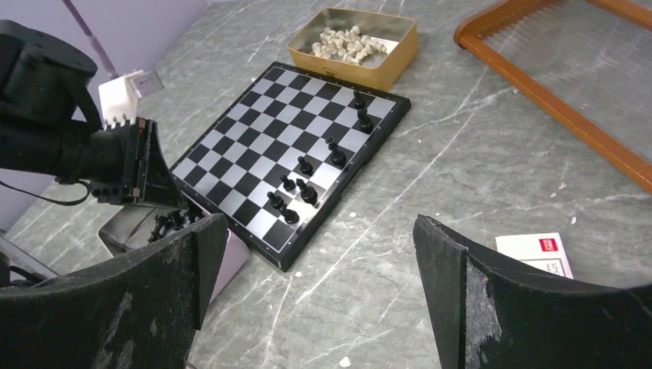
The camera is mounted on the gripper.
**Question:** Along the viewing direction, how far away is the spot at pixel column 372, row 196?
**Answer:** 16 in.

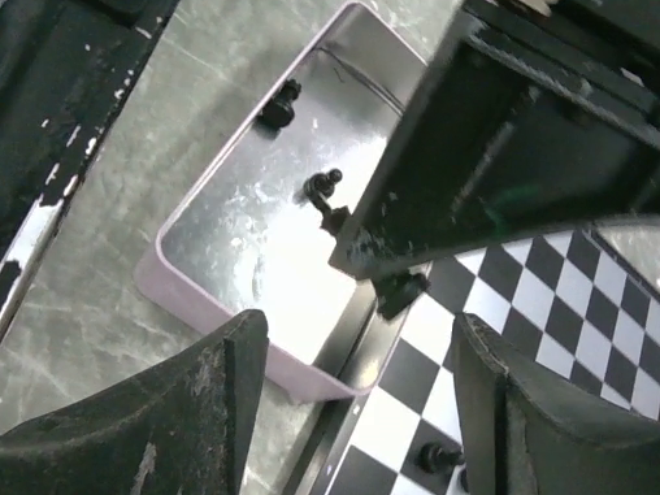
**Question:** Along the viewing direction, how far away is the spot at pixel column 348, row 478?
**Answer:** 11 in.

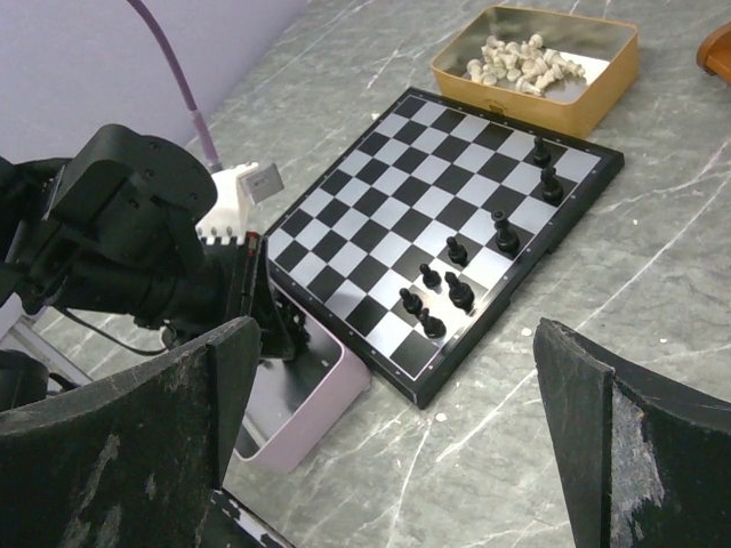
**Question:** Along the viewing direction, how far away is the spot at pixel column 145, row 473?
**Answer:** 4 in.

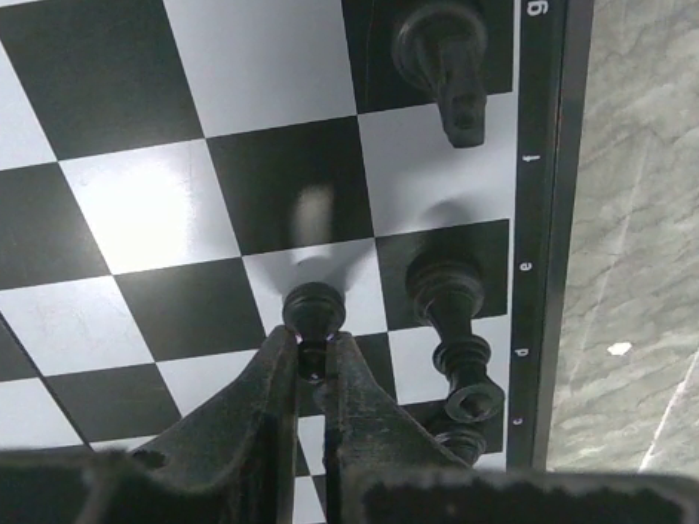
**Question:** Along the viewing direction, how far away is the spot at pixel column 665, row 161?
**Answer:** 6 in.

